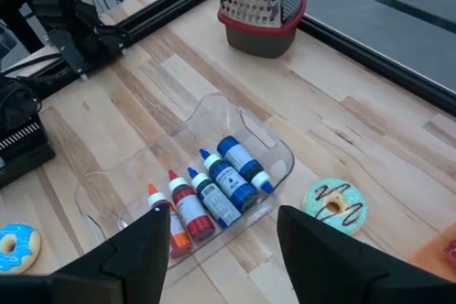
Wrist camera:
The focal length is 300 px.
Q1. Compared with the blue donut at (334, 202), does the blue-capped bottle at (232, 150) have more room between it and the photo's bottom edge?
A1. Yes

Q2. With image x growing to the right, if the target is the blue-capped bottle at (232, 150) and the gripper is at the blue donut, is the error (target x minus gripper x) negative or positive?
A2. Negative

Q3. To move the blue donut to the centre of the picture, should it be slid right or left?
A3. Left

